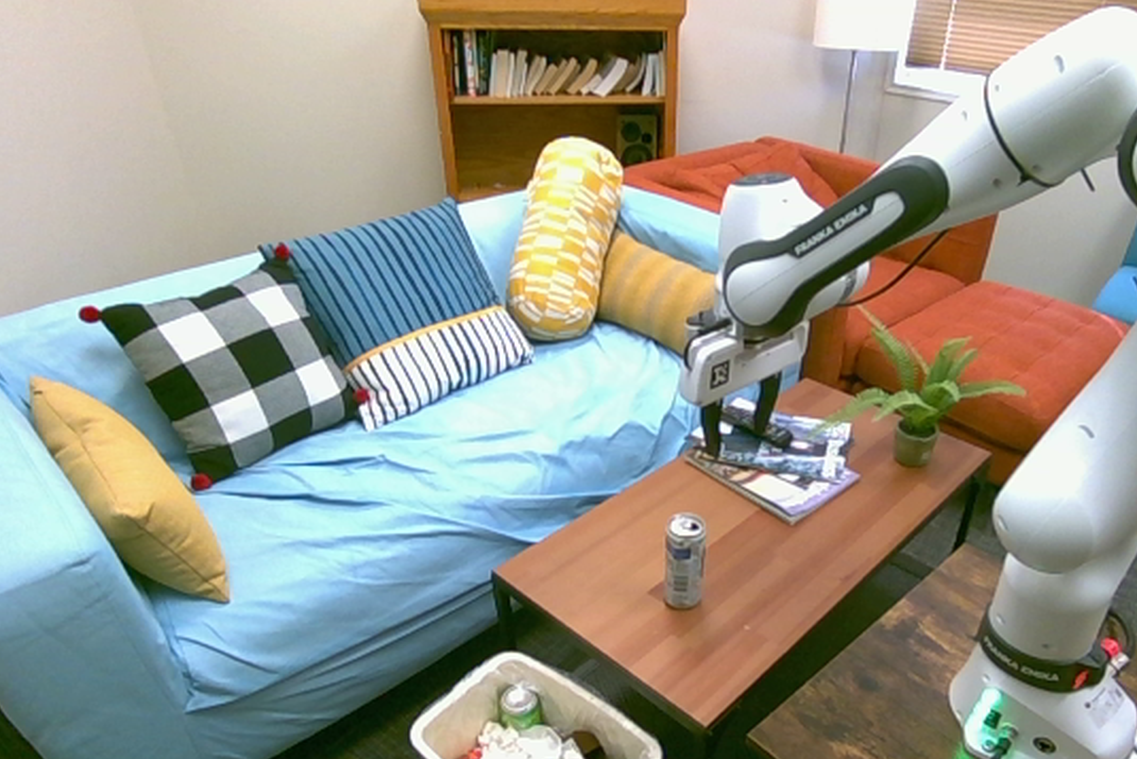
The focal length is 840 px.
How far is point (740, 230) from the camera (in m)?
0.919
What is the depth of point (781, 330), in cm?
84.7
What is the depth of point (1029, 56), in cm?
65.8
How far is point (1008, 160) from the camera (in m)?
0.689
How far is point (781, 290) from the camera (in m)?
0.818
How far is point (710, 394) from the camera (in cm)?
101.0
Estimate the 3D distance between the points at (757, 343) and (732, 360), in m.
0.036
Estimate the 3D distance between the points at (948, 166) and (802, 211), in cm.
20.8
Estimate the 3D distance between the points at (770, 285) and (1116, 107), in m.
0.315
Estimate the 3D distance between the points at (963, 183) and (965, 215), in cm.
3.2
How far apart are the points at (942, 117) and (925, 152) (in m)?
0.036
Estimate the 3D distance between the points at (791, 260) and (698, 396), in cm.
23.7
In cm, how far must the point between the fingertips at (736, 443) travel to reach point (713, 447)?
5.1
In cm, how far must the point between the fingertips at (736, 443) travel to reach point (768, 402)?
6.8
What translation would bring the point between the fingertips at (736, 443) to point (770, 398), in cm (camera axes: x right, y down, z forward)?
4.3, -5.8, -1.5
